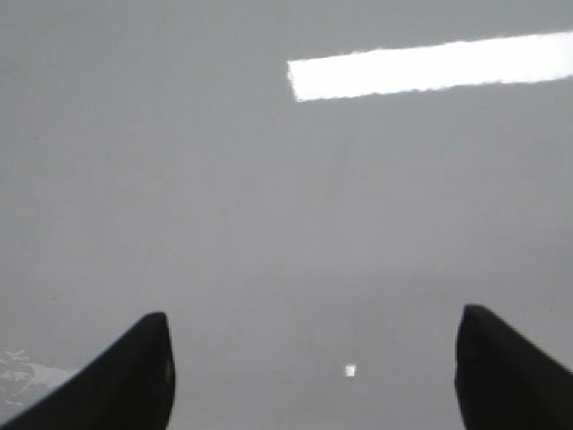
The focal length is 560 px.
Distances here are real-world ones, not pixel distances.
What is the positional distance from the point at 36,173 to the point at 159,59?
0.381 ft

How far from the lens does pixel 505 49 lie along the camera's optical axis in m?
0.350

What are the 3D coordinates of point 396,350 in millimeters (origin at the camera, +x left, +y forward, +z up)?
(-66, 338, -81)

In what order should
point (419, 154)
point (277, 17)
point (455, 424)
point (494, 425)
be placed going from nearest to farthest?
point (494, 425) < point (455, 424) < point (419, 154) < point (277, 17)

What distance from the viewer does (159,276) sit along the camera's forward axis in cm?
37.6

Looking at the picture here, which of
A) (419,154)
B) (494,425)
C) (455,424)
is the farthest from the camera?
(419,154)

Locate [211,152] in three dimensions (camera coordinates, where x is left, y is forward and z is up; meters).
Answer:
(0.050, 0.381, 0.042)

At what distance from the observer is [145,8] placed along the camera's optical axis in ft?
1.340

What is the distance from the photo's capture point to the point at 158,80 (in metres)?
0.398

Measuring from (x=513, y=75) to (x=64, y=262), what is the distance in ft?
1.039

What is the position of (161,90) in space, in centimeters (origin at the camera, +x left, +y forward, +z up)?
(8.6, 39.6, 8.6)

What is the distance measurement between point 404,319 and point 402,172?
9.0cm

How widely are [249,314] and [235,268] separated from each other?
3.1 cm

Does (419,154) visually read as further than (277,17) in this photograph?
No

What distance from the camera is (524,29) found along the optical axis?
0.349 meters

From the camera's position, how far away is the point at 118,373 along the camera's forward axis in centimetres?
9.1

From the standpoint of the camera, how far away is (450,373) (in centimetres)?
33.0

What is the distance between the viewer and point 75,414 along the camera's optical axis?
8.0cm

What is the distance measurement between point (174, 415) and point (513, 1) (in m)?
0.336

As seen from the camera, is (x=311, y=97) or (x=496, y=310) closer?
(x=496, y=310)

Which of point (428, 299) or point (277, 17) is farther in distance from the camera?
point (277, 17)

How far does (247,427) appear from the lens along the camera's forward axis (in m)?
0.350

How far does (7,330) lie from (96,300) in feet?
0.214
